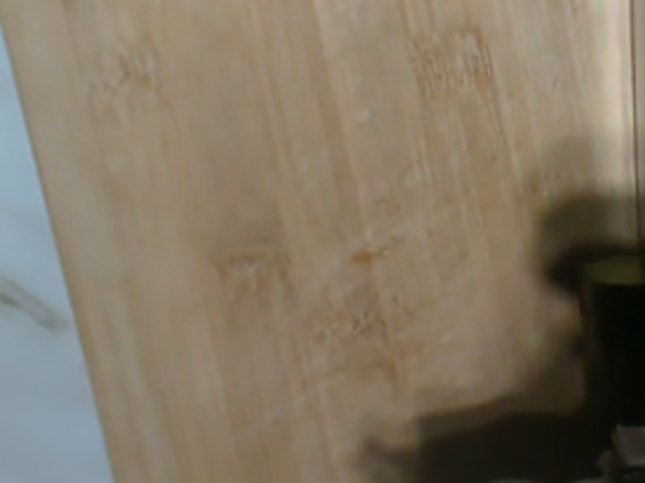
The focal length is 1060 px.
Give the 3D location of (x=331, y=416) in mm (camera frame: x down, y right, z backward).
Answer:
(45, 3, -278)

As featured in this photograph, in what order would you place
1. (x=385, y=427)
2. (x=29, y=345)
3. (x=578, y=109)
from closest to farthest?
(x=578, y=109)
(x=385, y=427)
(x=29, y=345)

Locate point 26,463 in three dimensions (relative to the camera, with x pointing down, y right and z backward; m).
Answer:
(0.061, -0.080, -0.315)

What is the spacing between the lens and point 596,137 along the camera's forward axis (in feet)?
0.83

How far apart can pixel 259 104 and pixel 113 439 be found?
0.312 feet

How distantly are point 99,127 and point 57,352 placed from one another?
0.226 feet

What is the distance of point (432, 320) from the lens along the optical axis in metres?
0.27

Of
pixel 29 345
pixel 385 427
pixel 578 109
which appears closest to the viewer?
pixel 578 109

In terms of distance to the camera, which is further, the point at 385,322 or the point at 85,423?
the point at 85,423

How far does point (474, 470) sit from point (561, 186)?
77 millimetres

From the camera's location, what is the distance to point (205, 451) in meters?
0.29

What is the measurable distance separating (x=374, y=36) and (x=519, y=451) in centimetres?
11.2

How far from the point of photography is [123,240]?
0.28 meters

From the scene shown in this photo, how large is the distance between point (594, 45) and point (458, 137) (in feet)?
0.13

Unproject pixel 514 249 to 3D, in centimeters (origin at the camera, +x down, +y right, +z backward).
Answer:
(0.2, 4.8, -26.3)

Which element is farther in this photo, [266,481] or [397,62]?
[266,481]

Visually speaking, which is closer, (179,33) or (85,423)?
(179,33)

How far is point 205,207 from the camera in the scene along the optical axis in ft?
0.90

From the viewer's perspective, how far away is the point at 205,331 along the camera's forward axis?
28.1cm

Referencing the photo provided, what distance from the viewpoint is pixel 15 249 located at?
306 mm

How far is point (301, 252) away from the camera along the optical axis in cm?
27.3

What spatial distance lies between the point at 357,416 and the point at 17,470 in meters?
0.10

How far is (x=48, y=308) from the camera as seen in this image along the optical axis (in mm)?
307
